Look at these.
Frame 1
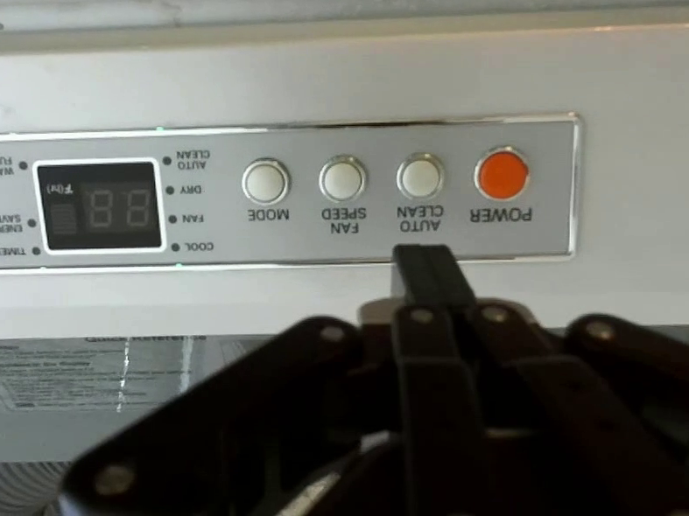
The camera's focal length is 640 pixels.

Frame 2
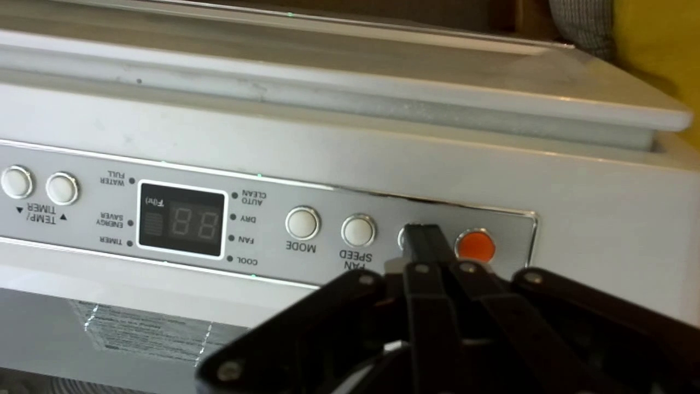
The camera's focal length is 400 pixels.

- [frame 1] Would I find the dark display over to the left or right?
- left
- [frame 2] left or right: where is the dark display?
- left
